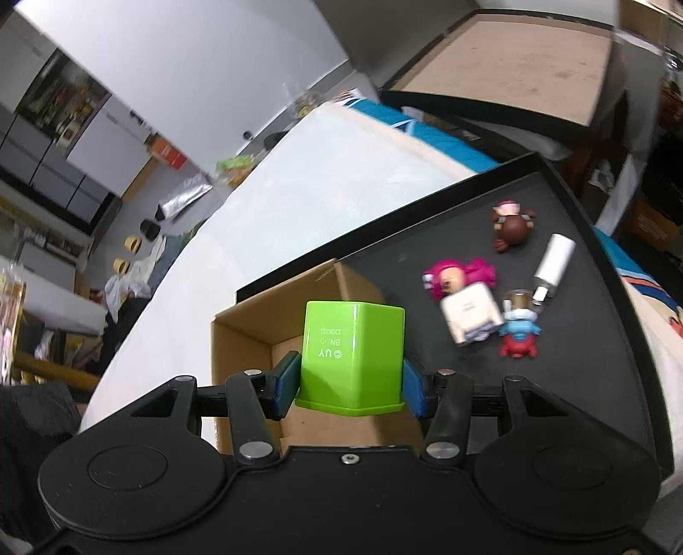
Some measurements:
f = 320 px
Which is closer: the spot at x=399, y=118, the spot at x=568, y=345? Reply in plain English. Answer: Depth-wise, of the spot at x=399, y=118 and the spot at x=568, y=345, the nearer is the spot at x=568, y=345.
How far away from the viewer does the spot at x=403, y=304 sit in centimeters? Round it. Reply in plain English. Answer: From the viewpoint of this photo, the spot at x=403, y=304 is 33 cm away.
Estimate the distance from the camera to the spot at x=461, y=278. (Unit: centimeters) Round it. Reply in plain English. Answer: The distance between the lens and the spot at x=461, y=278 is 28 cm.
What's the distance to the spot at x=268, y=146 from the camera position in centimeters? Round it. Reply in plain English. Answer: In this image, the depth of the spot at x=268, y=146 is roughly 137 cm.
Taking depth into account, what's the distance between the spot at x=291, y=300 and the spot at x=268, y=146 in centimeters? Round it. Reply in plain English. Answer: Taking depth into account, the spot at x=291, y=300 and the spot at x=268, y=146 are 130 cm apart.
Which is closer to where the photo was taken from, the spot at x=288, y=172 or the spot at x=291, y=300? Reply in plain English. Answer: Checking the spot at x=288, y=172 against the spot at x=291, y=300, the one with less depth is the spot at x=291, y=300.
Report the point-to-point distance between the spot at x=399, y=118 and the spot at x=403, y=304. (Unit: centimeters) Round it. Reply in plain English. Answer: The spot at x=399, y=118 and the spot at x=403, y=304 sit about 30 cm from each other.
